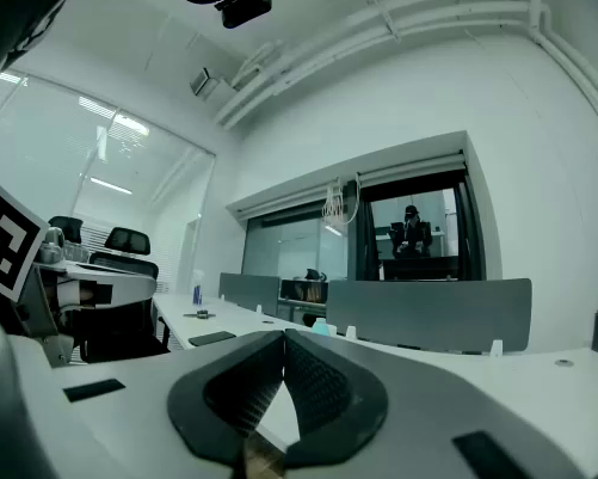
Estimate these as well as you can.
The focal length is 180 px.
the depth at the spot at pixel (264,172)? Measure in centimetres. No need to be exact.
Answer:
163 centimetres
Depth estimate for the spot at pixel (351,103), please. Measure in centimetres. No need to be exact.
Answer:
119 centimetres
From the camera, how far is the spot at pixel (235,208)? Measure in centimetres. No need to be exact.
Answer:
196 centimetres
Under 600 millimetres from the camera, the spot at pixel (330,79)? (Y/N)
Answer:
N
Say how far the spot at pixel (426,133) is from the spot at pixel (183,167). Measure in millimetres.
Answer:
2081 millimetres
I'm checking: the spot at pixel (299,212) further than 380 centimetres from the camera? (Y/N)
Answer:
N
